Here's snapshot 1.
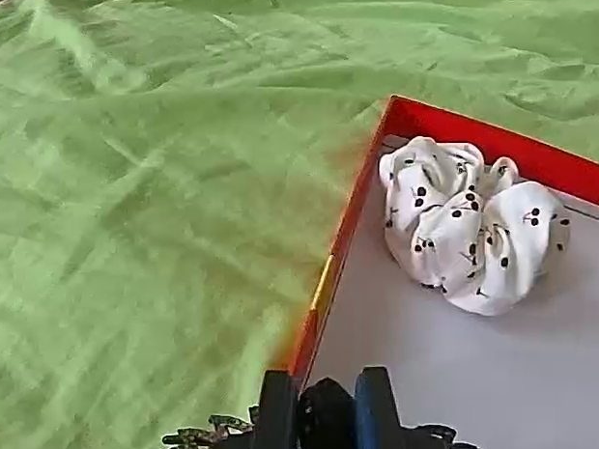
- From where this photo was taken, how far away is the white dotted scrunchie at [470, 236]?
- about 21.3 centimeters
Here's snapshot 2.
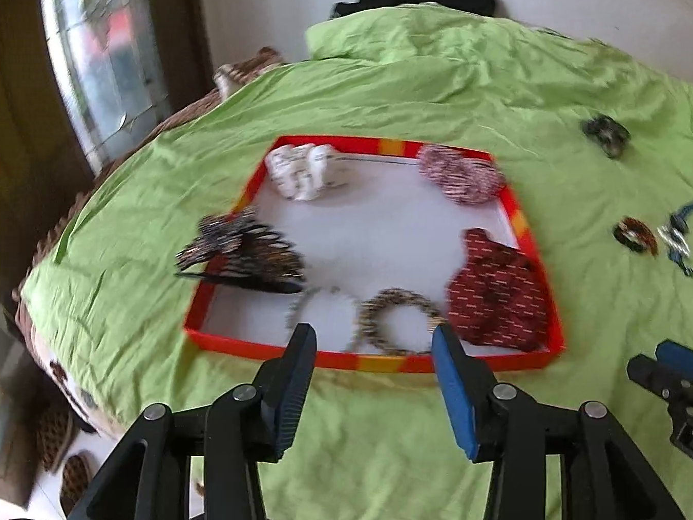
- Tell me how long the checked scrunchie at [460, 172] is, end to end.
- about 9.2 centimeters
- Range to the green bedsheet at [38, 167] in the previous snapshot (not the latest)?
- about 24.6 centimeters
